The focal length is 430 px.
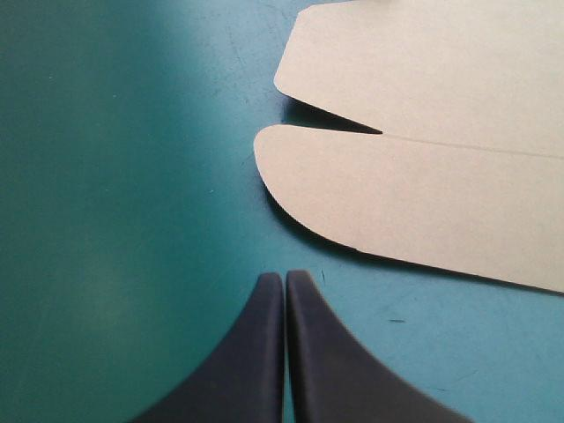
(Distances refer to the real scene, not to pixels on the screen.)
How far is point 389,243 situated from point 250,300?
209 mm

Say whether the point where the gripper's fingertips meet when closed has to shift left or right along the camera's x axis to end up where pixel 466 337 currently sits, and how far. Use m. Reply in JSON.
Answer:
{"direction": "right", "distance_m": 0.106}

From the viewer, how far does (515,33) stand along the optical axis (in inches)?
16.08

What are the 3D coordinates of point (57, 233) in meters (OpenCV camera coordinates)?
(-0.161, 0.032, 0.320)

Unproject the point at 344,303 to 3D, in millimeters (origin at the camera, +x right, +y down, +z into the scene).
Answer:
(41, 71, 270)

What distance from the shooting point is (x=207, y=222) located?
313 millimetres

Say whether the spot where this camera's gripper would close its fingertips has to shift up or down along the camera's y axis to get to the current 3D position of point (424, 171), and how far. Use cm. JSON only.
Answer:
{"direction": "up", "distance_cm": 4.5}

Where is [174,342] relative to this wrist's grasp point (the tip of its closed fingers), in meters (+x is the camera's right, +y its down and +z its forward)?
(-0.064, 0.060, 0.143)

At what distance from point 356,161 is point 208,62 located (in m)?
0.19

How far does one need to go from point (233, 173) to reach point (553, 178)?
0.23 m

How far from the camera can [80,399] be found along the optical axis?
0.25 m

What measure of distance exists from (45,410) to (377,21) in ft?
1.37

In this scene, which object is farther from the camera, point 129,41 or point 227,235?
point 129,41

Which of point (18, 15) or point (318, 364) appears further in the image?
point (18, 15)

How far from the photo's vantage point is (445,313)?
0.26 m

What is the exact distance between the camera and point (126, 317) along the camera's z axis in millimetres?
275

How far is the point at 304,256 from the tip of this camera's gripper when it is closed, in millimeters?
172

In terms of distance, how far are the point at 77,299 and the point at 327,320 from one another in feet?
0.81

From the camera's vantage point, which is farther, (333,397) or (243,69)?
(243,69)

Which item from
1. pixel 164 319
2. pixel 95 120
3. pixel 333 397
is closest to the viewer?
pixel 333 397

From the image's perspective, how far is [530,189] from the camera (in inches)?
12.06

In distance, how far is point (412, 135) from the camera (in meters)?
0.35

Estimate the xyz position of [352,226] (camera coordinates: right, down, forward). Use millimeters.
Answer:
(52, 26, 302)

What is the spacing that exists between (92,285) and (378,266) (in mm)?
188

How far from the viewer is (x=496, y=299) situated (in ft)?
0.87

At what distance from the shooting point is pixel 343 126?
1.179ft

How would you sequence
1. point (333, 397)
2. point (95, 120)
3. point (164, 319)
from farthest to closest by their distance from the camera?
point (95, 120) → point (164, 319) → point (333, 397)
